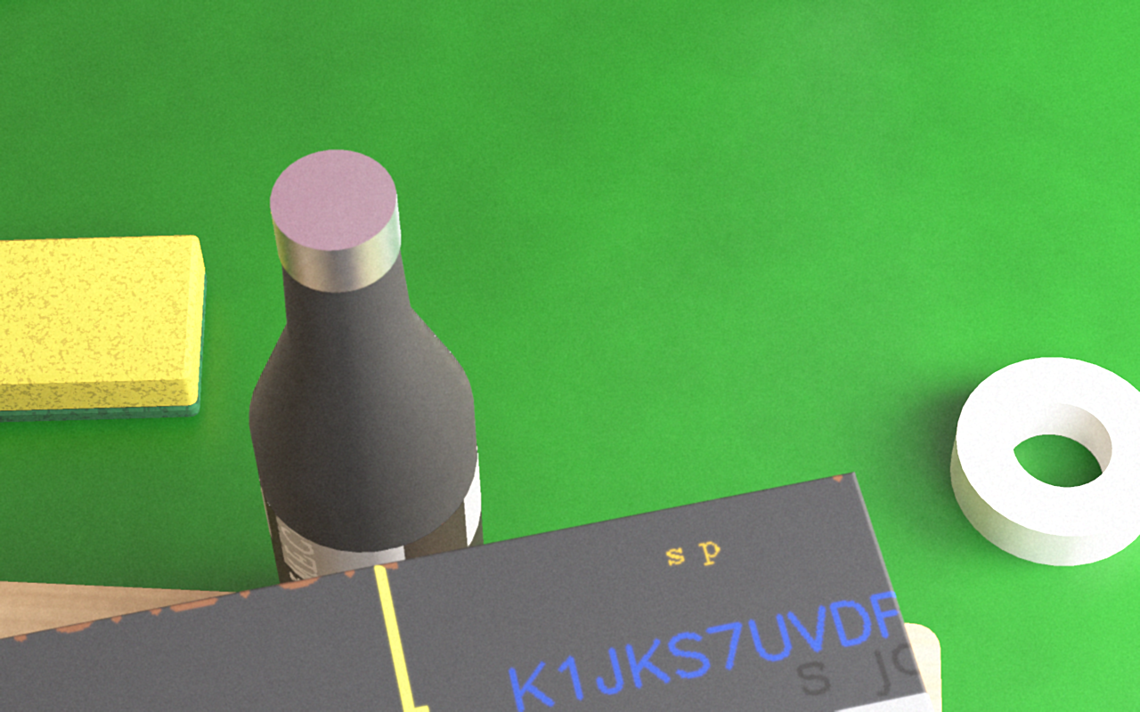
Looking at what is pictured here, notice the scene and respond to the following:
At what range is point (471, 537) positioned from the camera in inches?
29.19

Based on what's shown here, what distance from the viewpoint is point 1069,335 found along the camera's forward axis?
889mm

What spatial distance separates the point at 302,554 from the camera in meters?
0.72

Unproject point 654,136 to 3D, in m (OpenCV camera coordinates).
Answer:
(0.030, -0.077, 0.938)

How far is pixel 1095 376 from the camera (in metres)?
0.86

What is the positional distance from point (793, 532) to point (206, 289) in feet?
1.38

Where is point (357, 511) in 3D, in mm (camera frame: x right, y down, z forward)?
(-55, 40, 694)

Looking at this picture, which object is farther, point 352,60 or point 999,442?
point 352,60

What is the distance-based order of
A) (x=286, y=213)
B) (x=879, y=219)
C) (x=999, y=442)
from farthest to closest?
(x=879, y=219) > (x=999, y=442) > (x=286, y=213)

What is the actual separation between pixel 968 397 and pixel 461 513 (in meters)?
0.22

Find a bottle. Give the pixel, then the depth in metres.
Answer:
(357, 388), 0.669 metres

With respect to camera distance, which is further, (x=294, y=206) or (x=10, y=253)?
(x=10, y=253)

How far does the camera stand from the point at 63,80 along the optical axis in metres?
0.95

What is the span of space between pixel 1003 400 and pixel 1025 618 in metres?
0.07

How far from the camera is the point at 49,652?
1.659ft

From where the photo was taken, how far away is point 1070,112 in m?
0.94

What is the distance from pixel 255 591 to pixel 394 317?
15.6 cm

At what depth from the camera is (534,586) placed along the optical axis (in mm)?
513
